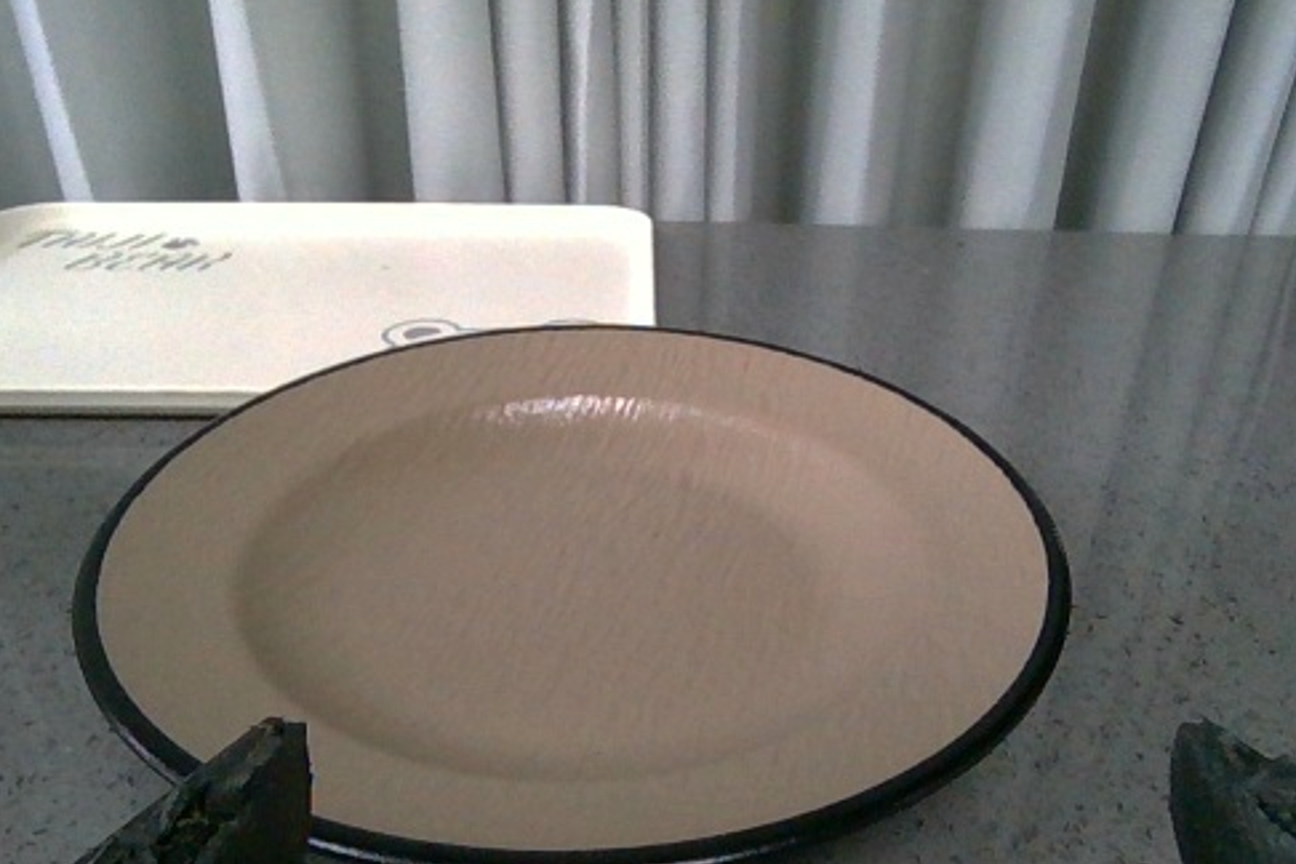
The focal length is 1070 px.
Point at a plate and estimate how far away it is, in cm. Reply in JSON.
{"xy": [604, 601], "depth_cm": 27.8}
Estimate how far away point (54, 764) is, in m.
0.246
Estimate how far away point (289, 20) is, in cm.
60.4
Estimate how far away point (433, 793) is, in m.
0.184
